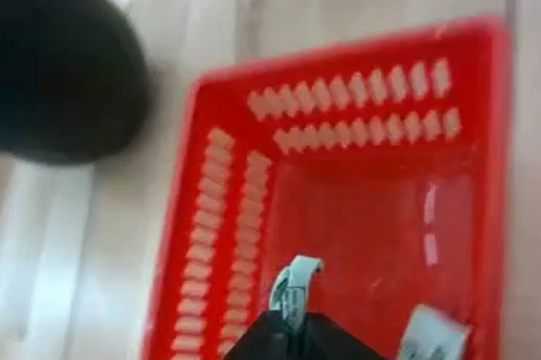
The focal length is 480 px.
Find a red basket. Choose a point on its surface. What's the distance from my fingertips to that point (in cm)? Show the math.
Where the fingertips would meet: at (295, 333), depth: about 11.0 cm
Red basket: at (366, 202), depth: about 19.8 cm
Forward = object depth - fingertip depth = 19.8 - 11.0 = 8.8 cm
Right of the fingertips: about 3.8 cm
Down from the fingertips: about -3.9 cm
Total distance = sqrt(forward^2 + right^2 + down^2) = sqrt(8.8^2 + 3.8^2 + (-3.9)^2) = 10.3 cm
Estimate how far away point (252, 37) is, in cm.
25.5
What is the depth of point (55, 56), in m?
0.214
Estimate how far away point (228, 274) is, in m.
0.199
